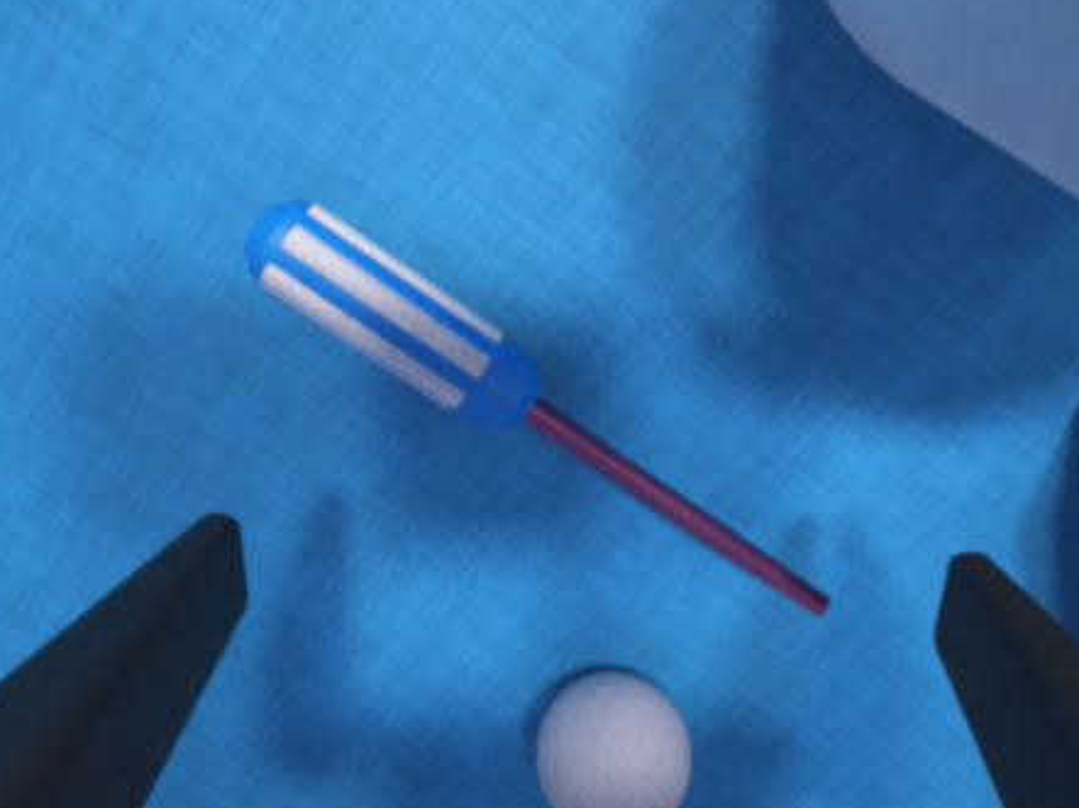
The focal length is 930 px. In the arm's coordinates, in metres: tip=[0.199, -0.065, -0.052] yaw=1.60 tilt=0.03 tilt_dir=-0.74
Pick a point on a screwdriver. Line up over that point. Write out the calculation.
Screwdriver: pixel (460, 362)
Going straight down, the gripper lands at: (600, 399)
Error right in the picture: about -0.022 m
Error up in the picture: about 0.013 m
Picture right, in the arm's axes = (cos(yaw), sin(yaw)) = (cos(1.60), sin(1.60)) = (-0.029, 1.000)
Picture up, in the arm's axes = (-sin(yaw), cos(yaw)) = (-1.000, -0.029)
Move = error right * picture right + error up * picture up = -0.022 * (-0.029, 1.000) + 0.013 * (-1.000, -0.029) = (-0.012, -0.022) m
Goal = tip + move = (0.199, -0.065) + (-0.012, -0.022) = (0.187, -0.087) m
Distance to move = sqrt((-0.012)^2 + (-0.022)^2) = 0.025 m
Lined up to begin with (within 0.02 m)? 0.025 >= 0.02, so no
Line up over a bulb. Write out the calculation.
Bulb: pixel (616, 775)
Going straight down, the gripper lands at: (600, 399)
Error right in the picture: about 0.005 m
Error up in the picture: about -0.056 m
Picture right, in the arm's axes = (cos(yaw), sin(yaw)) = (cos(1.60), sin(1.60)) = (-0.029, 1.000)
Picture up, in the arm's axes = (-sin(yaw), cos(yaw)) = (-1.000, -0.029)
Move = error right * picture right + error up * picture up = 0.005 * (-0.029, 1.000) + (-0.056) * (-1.000, -0.029) = (0.056, 0.007) m
Goal = tip + move = (0.199, -0.065) + (0.056, 0.007) = (0.255, -0.058) m
Distance to move = sqrt(0.056^2 + 0.007^2) = 0.056 m
Lined up to begin with (within 0.02 m)? 0.056 >= 0.02, so no
